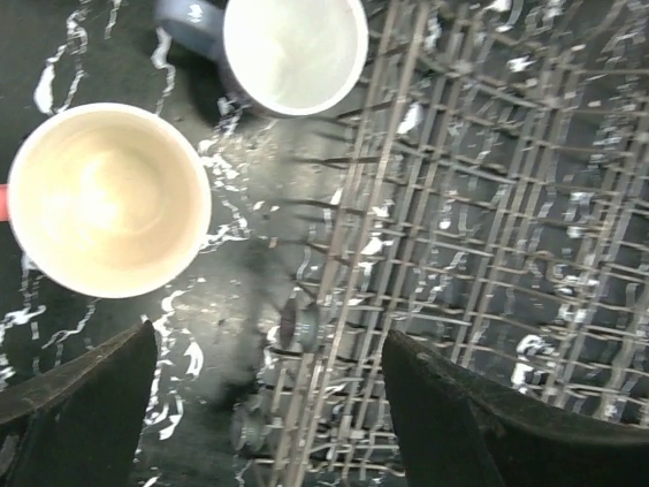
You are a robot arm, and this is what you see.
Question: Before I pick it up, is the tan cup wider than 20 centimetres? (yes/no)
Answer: No

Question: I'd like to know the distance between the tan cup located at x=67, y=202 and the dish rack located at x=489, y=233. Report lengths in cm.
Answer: 31.2 centimetres

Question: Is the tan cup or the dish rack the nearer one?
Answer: The tan cup

